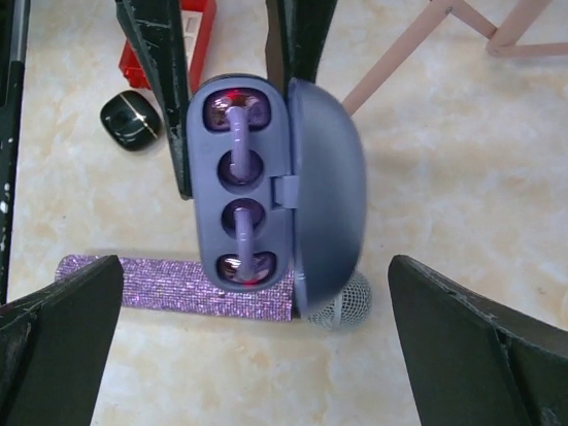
Question: Which is closer: the glossy black earbud near (129, 115), the pale purple case near (307, 189)?
Answer: The pale purple case

Question: Does the glossy black earbud near (129, 115) have a width larger than 0.023 meters?
Answer: Yes

